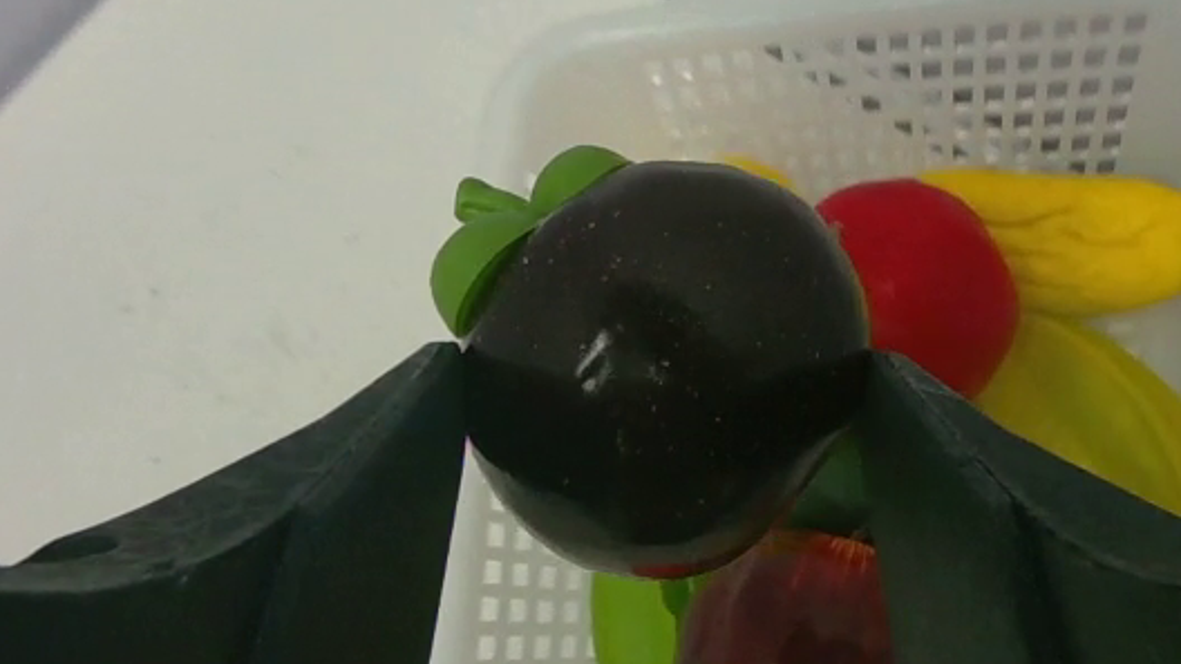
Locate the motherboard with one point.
I don't see the motherboard anywhere in the frame.
Point to a white basket.
(994, 50)
